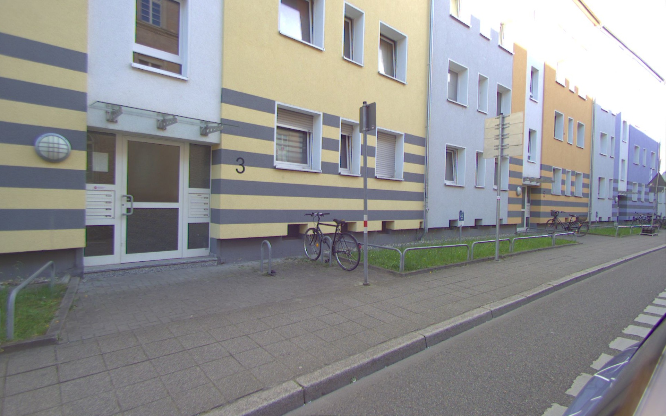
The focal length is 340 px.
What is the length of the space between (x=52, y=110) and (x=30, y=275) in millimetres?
2250

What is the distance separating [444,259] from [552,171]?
13033 mm

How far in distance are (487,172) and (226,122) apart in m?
10.5

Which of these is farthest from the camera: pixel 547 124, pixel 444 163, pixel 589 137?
pixel 589 137

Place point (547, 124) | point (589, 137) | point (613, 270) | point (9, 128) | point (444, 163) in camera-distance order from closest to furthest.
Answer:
point (9, 128) → point (613, 270) → point (444, 163) → point (547, 124) → point (589, 137)

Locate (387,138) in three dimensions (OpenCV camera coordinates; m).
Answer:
(1.75, -1.86, 10.13)

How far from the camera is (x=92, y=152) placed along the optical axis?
18.0 feet

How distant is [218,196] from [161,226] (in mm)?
1118

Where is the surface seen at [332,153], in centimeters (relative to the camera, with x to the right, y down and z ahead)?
(10, -118, 836)

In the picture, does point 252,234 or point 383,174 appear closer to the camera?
point 252,234

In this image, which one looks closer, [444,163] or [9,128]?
[9,128]

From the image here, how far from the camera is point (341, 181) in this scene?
8.59 m

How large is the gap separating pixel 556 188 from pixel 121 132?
20.0 metres

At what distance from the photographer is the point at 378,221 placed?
9535mm

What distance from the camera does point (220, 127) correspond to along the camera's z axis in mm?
5846

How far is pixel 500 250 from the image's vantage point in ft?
27.9

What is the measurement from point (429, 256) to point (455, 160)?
20.7 ft

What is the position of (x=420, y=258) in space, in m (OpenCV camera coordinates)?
(1.95, 1.11, 7.28)

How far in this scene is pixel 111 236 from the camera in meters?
5.77

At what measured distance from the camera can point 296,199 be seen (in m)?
7.68

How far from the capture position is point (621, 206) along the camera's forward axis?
25.4 m

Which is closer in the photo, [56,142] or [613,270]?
[56,142]

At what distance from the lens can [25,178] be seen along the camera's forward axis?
4673 millimetres
